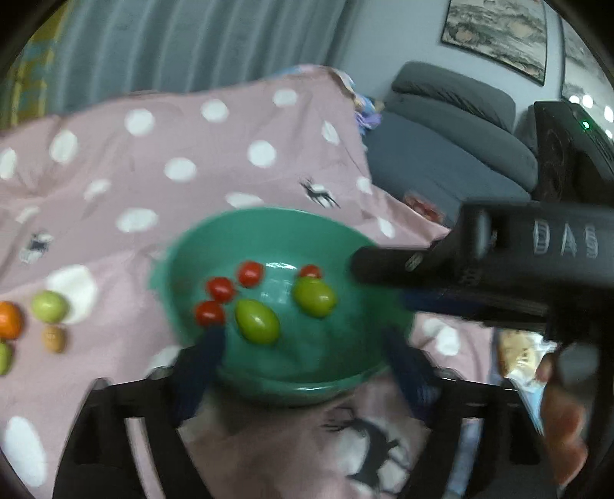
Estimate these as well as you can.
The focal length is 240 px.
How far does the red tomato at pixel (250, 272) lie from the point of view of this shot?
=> 24.9 cm
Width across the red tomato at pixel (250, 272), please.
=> 2.7 cm
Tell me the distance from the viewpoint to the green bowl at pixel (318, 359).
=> 20.6 cm
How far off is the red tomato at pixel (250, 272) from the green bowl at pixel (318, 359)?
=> 11.5 cm
